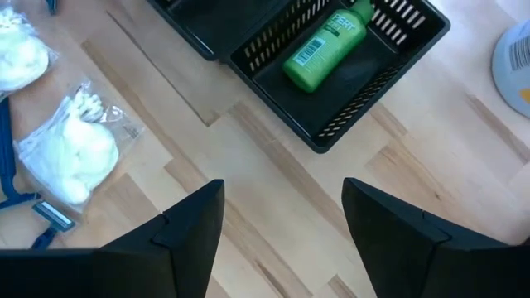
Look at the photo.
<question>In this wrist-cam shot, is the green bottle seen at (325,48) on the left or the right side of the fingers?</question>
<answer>For the green bottle seen at (325,48), it's right.</answer>
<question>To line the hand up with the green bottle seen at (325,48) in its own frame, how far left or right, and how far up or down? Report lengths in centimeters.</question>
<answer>Move the gripper 4.5 cm to the right and 5.6 cm up.</answer>
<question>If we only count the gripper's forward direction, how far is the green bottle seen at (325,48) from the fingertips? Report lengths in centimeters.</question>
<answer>Roughly 16.6 cm.</answer>
